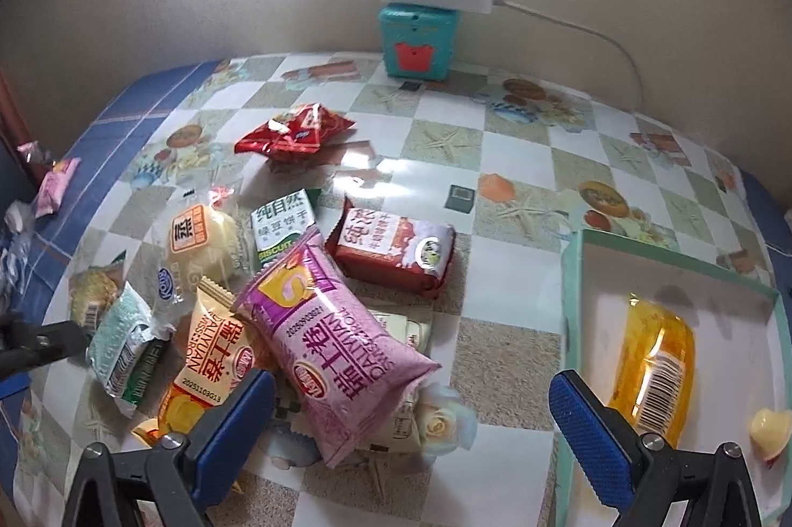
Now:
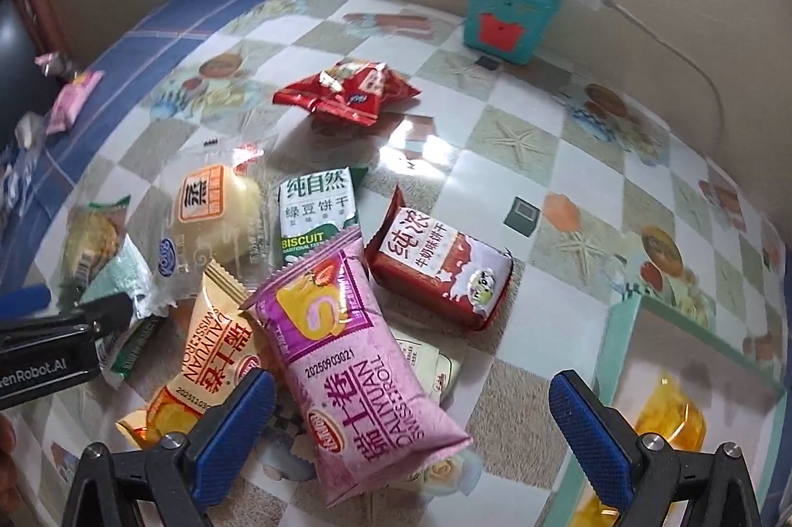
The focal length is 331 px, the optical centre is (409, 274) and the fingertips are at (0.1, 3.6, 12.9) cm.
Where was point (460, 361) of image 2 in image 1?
[429, 324]
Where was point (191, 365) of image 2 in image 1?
[193, 357]
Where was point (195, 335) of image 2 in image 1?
[195, 333]
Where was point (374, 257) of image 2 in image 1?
[335, 250]
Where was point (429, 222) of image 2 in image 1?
[376, 214]
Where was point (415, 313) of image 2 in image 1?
[381, 293]
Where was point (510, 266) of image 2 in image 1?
[452, 234]
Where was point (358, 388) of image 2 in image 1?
[330, 334]
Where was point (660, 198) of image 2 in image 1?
[592, 157]
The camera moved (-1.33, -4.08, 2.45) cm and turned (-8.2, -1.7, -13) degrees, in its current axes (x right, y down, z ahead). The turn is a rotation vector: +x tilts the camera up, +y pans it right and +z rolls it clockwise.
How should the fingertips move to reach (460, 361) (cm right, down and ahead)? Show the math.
Same point in image 1: (429, 324)
Lens distortion: small
With the camera's turn undone = (429, 324) rotated by (8.2, 1.7, 13) degrees = (432, 281)
Parallax in y = 281 − 361 = -80 px
Pixels from centre = 281 − 274 = 7 px
Depth = (focal length × move down − pixels from centre × move ahead) ÷ parallax = (331 × (-4.08) − 7 × 2.45) ÷ (-80) = (-1350.48 − 17.15) ÷ (-80) = -1367.63 ÷ (-80) = 17.1 cm
Right of the camera ≈ 2.7 cm
Down from the camera ≈ 4.7 cm
From the fingertips = (right, down, depth) − fingertips = (2.7, 4.7, 17.1) − (0.1, 3.6, 12.9) = (2.6, 1.1, 4.2) cm
If I closed now, would that point be between the fingertips? no
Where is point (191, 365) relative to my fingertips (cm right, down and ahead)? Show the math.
Same point in image 1: (193, 357)
Lens distortion: too large to triangulate
Depth ≈ 11.4 cm
Right of the camera ≈ -9.2 cm
Down from the camera ≈ 3.9 cm
From the fingertips = (right, down, depth) − fingertips = (-9.2, 3.9, 11.4) − (0.1, 3.6, 12.9) = (-9.3, 0.3, -1.5) cm
If I closed now, would that point be between the fingertips? no
